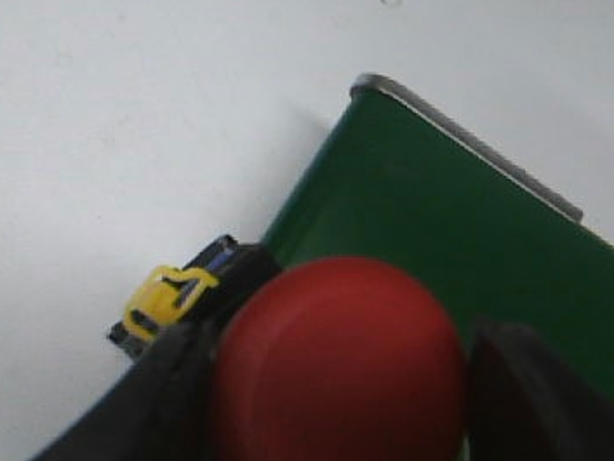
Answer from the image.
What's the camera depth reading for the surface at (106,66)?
roughly 30.4 cm
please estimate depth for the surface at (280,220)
roughly 24.6 cm
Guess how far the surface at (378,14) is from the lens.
roughly 33.2 cm
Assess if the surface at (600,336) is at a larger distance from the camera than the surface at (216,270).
yes
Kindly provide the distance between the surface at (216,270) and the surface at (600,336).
roughly 13.5 cm
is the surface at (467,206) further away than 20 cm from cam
yes
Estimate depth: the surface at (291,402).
roughly 11.1 cm
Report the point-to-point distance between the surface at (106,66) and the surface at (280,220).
roughly 10.2 cm
